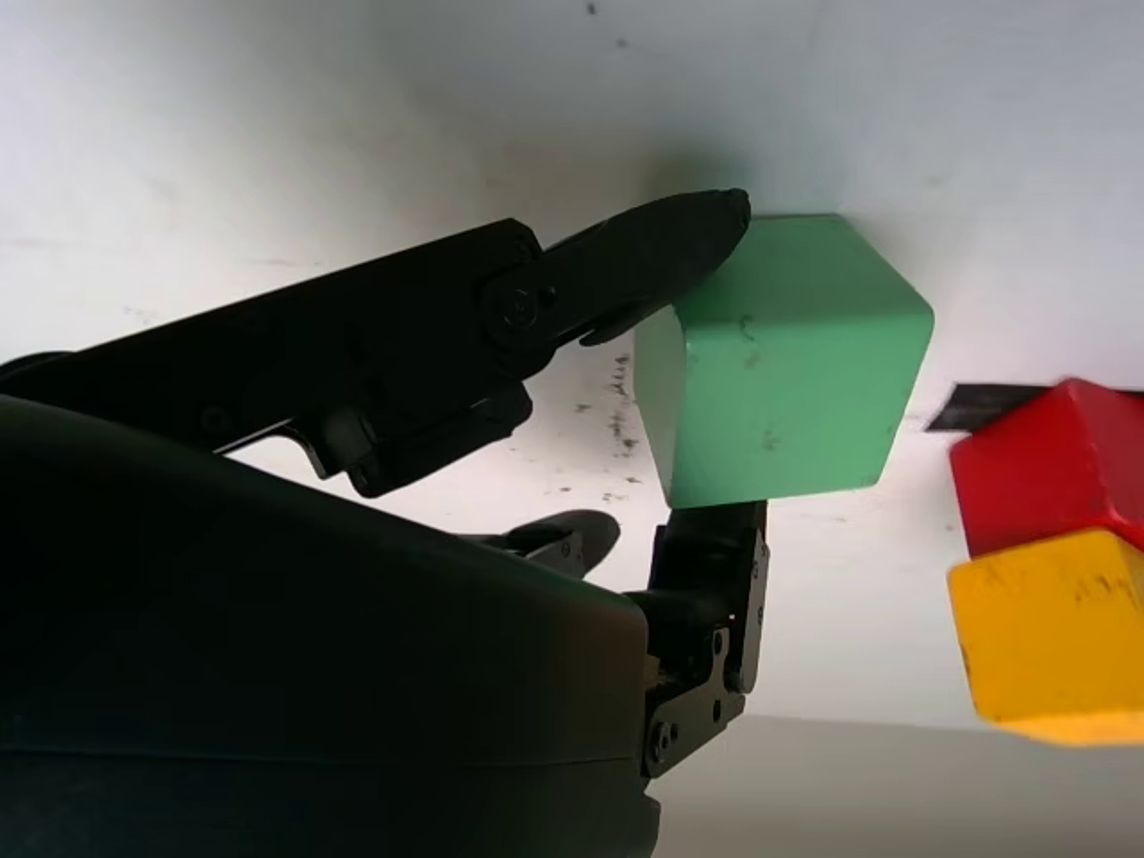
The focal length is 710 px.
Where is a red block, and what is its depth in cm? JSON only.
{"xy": [1055, 469], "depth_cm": 20.3}
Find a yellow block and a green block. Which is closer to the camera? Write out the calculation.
Yellow block: at (1046, 612), depth ≈ 19.0 cm
Green block: at (776, 376), depth ≈ 12.6 cm
Comparison: 12.6 < 19.0
Answer: green block
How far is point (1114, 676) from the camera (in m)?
0.17
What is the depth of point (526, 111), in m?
0.15
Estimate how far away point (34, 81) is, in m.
0.15
